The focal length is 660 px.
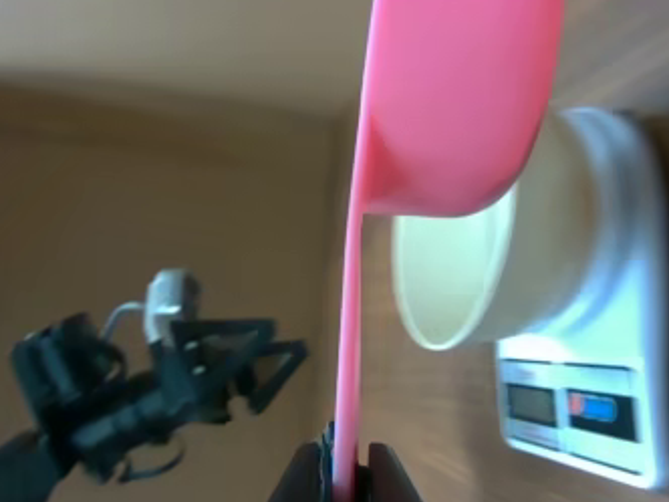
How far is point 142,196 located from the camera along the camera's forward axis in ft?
3.675

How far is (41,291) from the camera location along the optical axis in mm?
1090

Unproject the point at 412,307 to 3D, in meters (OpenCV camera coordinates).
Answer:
(0.053, 0.038, 0.444)

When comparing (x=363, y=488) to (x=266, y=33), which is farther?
(x=266, y=33)

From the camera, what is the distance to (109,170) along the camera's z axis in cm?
111.0

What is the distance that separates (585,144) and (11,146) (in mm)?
994

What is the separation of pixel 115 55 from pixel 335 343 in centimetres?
55.6

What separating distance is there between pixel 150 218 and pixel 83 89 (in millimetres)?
243

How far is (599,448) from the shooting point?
1.195 ft

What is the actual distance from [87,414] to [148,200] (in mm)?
622

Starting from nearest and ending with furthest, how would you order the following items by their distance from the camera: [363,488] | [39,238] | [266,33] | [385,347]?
[363,488] → [385,347] → [266,33] → [39,238]

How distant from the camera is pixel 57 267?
109.4 centimetres

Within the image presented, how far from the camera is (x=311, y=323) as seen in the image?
118.0 centimetres

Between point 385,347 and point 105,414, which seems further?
point 385,347

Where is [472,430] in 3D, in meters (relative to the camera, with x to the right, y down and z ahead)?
(0.117, 0.151, 0.552)

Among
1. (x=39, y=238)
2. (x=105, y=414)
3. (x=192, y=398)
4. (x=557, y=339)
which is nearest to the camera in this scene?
(x=557, y=339)

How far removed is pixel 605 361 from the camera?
1.178ft

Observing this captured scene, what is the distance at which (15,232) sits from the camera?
108.1cm

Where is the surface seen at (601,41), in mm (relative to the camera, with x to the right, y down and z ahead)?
(180, -141, 432)

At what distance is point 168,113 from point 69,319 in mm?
644

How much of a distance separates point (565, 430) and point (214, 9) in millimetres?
679

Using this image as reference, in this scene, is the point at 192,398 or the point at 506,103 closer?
the point at 506,103

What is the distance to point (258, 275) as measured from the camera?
45.62 inches
